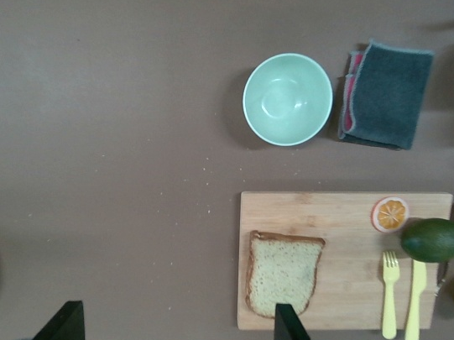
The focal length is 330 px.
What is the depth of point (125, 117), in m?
0.490
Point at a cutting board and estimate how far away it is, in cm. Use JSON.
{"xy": [346, 302], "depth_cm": 53.9}
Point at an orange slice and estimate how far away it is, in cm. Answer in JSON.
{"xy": [390, 211], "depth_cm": 49.9}
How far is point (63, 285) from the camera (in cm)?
54.9
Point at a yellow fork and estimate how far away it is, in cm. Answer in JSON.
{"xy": [390, 264], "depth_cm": 51.4}
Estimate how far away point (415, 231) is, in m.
0.470
